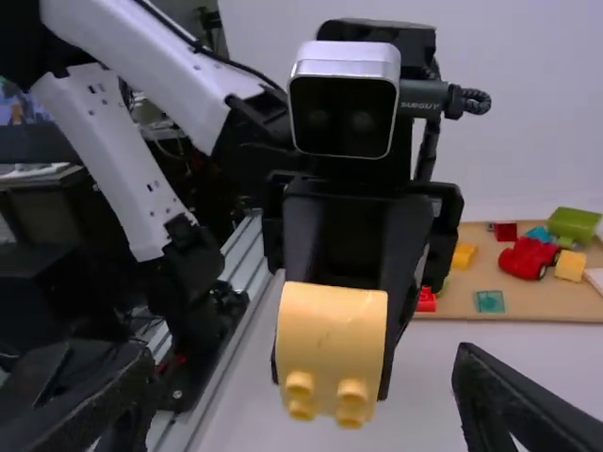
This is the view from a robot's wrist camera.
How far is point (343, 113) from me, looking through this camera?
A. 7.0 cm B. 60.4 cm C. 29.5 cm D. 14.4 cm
D

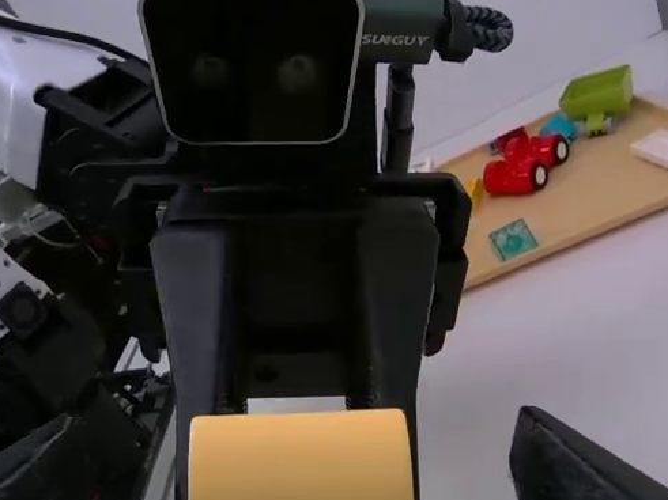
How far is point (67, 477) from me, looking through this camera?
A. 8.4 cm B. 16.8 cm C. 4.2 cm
A

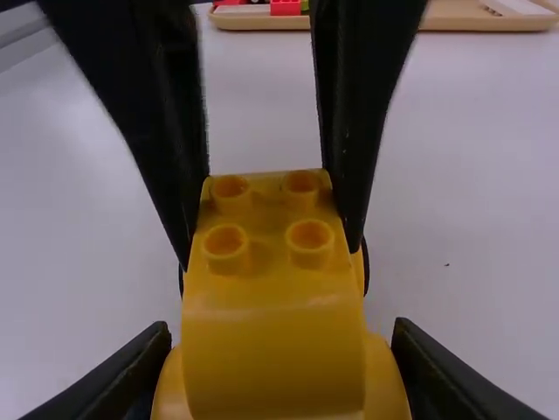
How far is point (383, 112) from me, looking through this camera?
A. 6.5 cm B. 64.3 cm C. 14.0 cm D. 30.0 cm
A

